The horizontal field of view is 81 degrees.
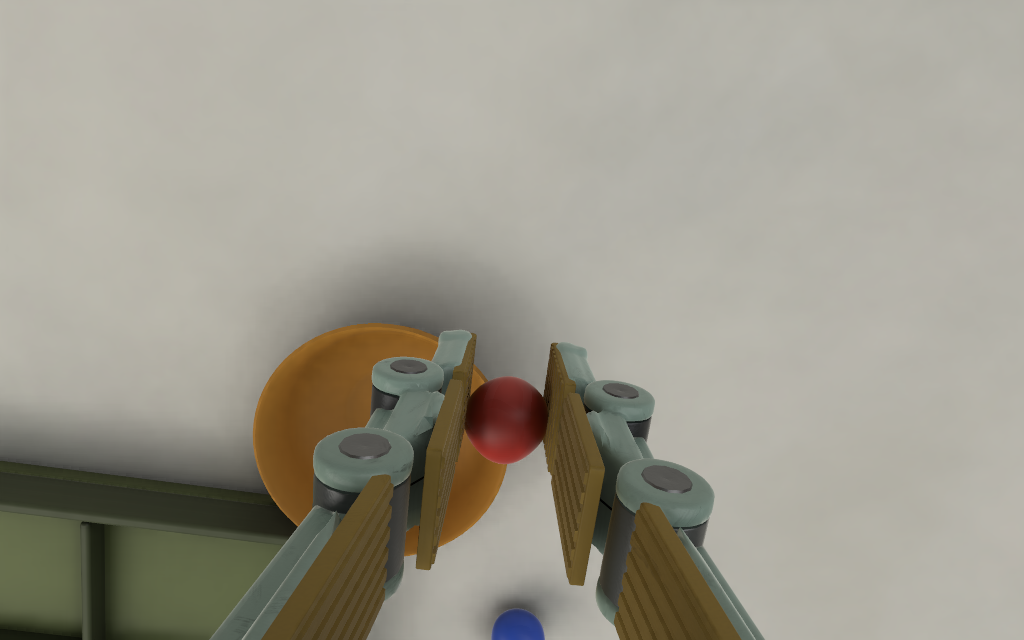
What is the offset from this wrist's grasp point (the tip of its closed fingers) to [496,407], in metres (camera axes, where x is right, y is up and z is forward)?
(-0.004, -0.001, -0.002)

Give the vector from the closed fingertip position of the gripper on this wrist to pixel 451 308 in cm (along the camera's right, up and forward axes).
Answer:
(-3.0, 3.4, 10.0)

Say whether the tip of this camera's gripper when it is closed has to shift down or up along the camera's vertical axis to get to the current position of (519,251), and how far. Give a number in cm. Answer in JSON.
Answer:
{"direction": "up", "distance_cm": 6.2}

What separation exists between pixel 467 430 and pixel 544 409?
28mm

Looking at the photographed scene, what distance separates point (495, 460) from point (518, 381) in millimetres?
28

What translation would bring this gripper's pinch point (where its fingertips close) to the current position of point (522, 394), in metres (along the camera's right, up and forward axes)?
(0.005, 0.003, 0.001)

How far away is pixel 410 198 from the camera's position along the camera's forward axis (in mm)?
290

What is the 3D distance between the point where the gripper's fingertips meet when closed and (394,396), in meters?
0.048

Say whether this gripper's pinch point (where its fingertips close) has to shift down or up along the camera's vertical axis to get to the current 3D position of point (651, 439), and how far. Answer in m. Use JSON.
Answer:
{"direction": "down", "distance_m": 0.036}

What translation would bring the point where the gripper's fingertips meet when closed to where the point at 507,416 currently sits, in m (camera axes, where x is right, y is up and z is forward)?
(0.000, -0.004, -0.004)

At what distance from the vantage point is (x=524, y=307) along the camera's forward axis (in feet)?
0.999

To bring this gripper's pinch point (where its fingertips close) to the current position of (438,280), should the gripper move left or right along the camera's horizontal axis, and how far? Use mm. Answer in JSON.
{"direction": "left", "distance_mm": 36}

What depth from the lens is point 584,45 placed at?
10.82 inches

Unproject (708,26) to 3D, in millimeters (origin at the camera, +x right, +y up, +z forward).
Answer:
(90, 134, 274)

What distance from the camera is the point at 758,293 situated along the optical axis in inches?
12.00

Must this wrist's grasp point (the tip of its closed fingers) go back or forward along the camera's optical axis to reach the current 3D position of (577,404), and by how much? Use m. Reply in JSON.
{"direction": "back", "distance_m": 0.035}

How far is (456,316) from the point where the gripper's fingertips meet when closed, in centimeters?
10.9

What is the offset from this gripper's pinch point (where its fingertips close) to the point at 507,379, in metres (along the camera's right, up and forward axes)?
(0.000, 0.007, 0.008)

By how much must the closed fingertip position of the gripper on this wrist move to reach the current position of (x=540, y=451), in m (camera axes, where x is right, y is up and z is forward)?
(0.017, -0.043, 0.121)

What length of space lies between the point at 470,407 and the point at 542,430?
0.085ft
